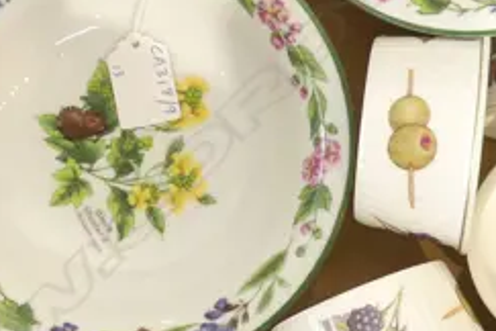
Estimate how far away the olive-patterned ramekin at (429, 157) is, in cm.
54.4
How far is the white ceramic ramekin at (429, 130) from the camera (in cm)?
54.4
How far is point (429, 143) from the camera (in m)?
0.523
